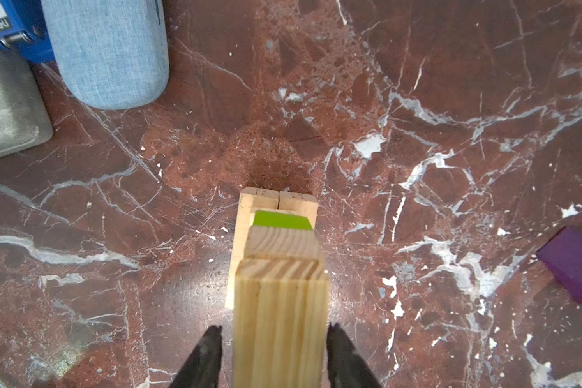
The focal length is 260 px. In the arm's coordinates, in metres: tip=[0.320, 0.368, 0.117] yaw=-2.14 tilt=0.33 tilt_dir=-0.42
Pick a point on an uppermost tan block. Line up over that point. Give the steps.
Uppermost tan block: pixel (281, 297)
Where the gripper would land: (267, 339)
Offset right in the picture ≈ 0.005 m
Offset up in the picture ≈ 0.022 m
Picture right, in the arm's axes = (cos(yaw), sin(yaw)) = (cos(-2.14), sin(-2.14)) = (-0.539, -0.842)
Picture up, in the arm's axes = (-sin(yaw), cos(yaw)) = (0.842, -0.539)
Move = offset right × picture right + offset up × picture up = 0.005 × (-0.539, -0.842) + 0.022 × (0.842, -0.539) = (0.016, -0.016) m
Goal = tip + move = (0.320, 0.368) + (0.016, -0.016) = (0.336, 0.352) m
Length of the move = √(0.016² + (-0.016)²) = 0.023 m
Lined up already (within 0.02 m)? 0.023 ≥ 0.02, so no
